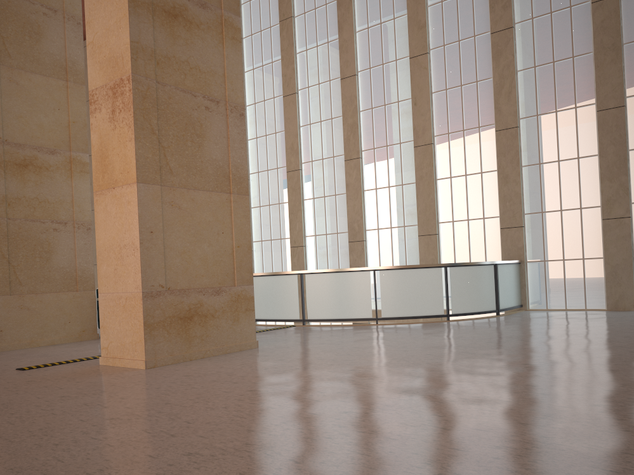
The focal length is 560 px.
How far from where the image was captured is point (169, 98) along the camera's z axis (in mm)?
11502

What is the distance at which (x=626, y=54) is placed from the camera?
18.1 m

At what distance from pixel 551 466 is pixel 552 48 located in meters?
18.2

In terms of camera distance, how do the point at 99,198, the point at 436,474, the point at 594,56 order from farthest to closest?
the point at 594,56 → the point at 99,198 → the point at 436,474

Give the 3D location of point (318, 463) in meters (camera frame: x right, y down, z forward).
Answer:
(0.02, 1.94, 4.72)

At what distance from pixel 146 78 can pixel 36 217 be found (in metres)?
6.99

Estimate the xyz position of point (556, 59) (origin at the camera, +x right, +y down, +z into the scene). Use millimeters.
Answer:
(8096, -5979, 19352)

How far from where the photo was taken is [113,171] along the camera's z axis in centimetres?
1112

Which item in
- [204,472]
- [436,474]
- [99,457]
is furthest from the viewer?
[99,457]

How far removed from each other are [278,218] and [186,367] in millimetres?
16696

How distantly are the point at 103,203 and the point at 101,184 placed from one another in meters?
0.39

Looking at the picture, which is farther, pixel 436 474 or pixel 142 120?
pixel 142 120

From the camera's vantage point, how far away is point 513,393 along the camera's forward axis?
6985 mm

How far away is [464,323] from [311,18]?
16.3 meters

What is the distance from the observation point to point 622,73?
59.0 feet

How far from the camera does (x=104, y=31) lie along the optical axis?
1136cm

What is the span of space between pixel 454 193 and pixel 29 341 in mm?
15140

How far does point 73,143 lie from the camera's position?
1683cm

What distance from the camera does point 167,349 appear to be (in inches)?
428

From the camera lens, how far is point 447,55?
71.4 ft

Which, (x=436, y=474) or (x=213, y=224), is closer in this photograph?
(x=436, y=474)

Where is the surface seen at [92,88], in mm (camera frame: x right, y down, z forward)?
(-4555, -3014, 11607)

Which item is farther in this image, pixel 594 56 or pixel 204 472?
pixel 594 56
